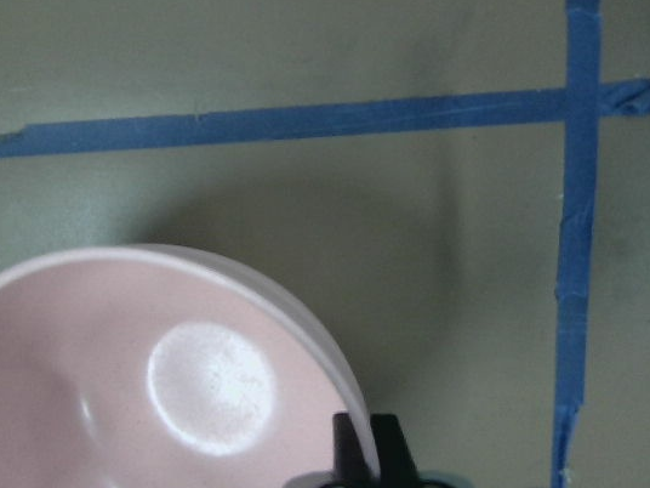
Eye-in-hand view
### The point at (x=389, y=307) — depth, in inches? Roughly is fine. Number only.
7

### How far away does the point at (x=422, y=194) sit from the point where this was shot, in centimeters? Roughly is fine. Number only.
18

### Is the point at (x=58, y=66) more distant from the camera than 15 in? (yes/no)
no

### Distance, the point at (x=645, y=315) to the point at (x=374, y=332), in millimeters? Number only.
89

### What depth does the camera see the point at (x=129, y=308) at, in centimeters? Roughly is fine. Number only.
17

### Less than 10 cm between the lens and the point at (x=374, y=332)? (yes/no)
no

